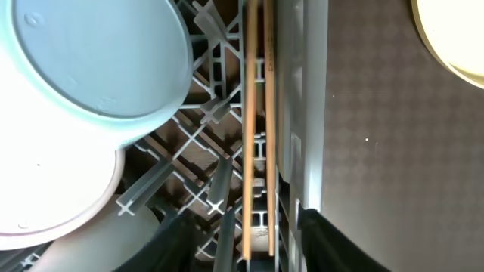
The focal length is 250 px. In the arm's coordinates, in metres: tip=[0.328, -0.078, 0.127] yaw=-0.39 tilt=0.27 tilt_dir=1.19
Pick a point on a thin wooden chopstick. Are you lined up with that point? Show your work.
Thin wooden chopstick: at (249, 110)
Spot straight below the gripper: (243, 149)
Gap right in the picture: about 0.006 m
Gap up in the picture: about 0.036 m
Picture right, in the arm's axes = (cos(yaw), sin(yaw)) = (cos(-0.39), sin(-0.39)) = (0.925, -0.380)
Picture up, in the arm's axes = (-sin(yaw), cos(yaw)) = (0.380, 0.925)
Move = gap right * picture right + gap up * picture up = 0.006 * (0.925, -0.380) + 0.036 * (0.380, 0.925) = (0.019, 0.031) m
Goal = tip + move = (0.328, -0.078) + (0.019, 0.031) = (0.347, -0.047) m
Length of the move = sqrt(0.019^2 + 0.031^2) = 0.036 m
Lined up (within 0.02 m)? 0.036 >= 0.02, so no
